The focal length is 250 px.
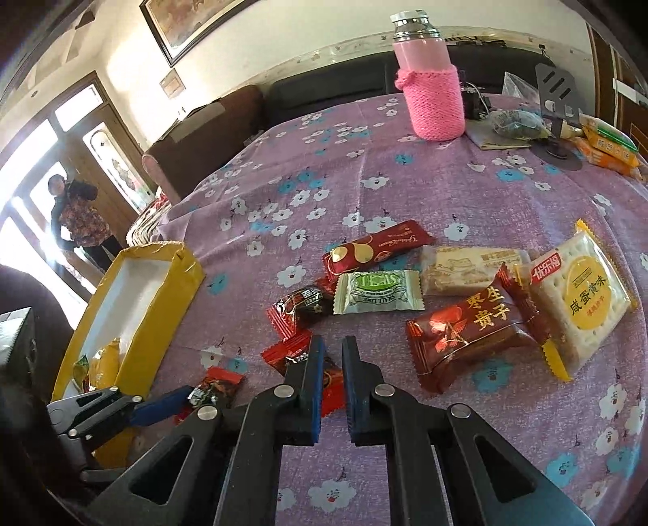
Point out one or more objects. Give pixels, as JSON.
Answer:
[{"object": "person", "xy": [77, 219]}]

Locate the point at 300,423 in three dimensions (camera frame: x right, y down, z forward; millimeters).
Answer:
(-9, 44, 66)

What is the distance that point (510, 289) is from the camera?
0.109 m

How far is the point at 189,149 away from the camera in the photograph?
107.0 centimetres

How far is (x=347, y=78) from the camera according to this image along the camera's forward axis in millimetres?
1037

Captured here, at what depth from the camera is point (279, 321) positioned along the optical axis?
0.164 meters

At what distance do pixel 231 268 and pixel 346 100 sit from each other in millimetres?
1340

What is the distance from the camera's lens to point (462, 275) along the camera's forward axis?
0.464 ft

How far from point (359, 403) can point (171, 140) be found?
1.435 meters

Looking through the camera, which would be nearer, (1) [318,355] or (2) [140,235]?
(1) [318,355]

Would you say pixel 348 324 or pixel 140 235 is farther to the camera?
pixel 140 235

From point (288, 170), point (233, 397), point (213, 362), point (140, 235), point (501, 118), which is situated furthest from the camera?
point (140, 235)

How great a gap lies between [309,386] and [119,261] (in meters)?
0.412

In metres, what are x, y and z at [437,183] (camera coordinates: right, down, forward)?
(0.102, -0.091, 0.212)

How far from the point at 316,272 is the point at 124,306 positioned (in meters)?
0.299

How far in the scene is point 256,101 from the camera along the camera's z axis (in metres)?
1.368

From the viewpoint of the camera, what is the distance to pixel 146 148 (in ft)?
7.219

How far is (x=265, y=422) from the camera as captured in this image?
0.061m
